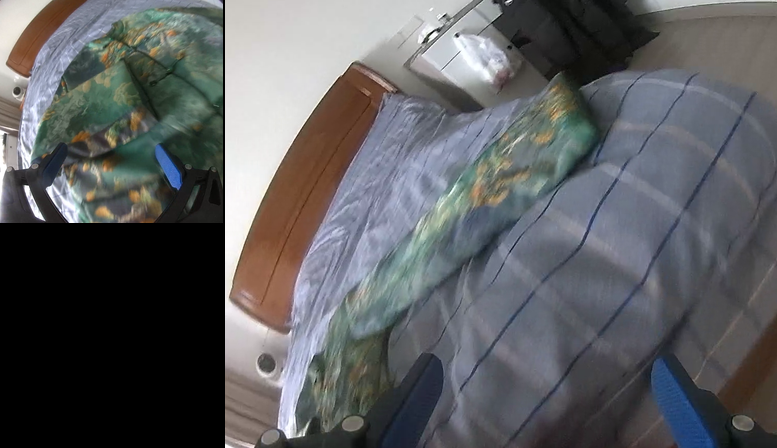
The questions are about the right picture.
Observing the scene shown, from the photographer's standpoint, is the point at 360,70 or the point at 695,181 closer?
the point at 695,181

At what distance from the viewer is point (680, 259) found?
17.2 centimetres

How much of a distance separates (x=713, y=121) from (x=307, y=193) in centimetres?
202.3

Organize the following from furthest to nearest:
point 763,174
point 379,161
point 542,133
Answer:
point 379,161 → point 542,133 → point 763,174

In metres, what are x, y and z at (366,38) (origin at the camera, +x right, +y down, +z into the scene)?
(-0.892, -1.211, 1.657)

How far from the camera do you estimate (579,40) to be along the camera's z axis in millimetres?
1361

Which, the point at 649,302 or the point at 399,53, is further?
the point at 399,53

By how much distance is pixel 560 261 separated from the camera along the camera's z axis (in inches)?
8.43

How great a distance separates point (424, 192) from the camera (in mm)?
593

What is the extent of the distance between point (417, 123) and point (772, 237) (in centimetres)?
148.2

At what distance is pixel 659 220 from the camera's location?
183 mm

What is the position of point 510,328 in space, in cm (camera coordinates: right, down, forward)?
(0.6, 7.2, 21.0)

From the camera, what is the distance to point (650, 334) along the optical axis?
170 millimetres

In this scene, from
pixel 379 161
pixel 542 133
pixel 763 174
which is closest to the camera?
pixel 763 174

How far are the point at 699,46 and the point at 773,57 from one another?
417mm

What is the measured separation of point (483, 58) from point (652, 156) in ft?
5.105

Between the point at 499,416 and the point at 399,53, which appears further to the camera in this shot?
the point at 399,53

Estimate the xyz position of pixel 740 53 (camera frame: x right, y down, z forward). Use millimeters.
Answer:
(974, -802, 938)

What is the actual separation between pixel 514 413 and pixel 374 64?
211.2 cm

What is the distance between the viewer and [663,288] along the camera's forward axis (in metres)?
0.172

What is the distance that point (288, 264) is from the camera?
172.1cm

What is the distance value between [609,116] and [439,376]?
24.3 cm

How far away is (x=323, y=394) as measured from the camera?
0.501 metres
